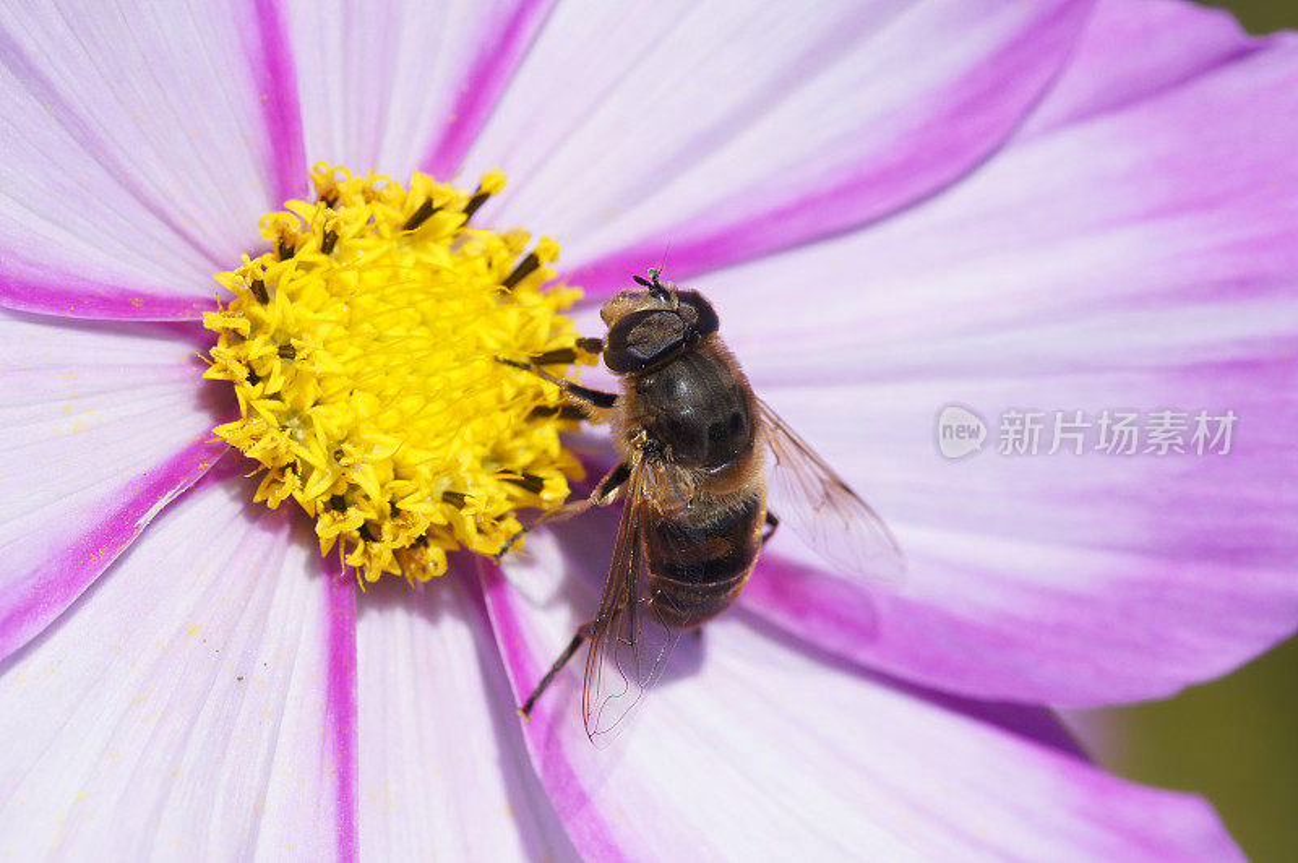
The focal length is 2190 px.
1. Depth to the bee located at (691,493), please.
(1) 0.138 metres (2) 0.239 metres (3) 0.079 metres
(3) 0.079 metres
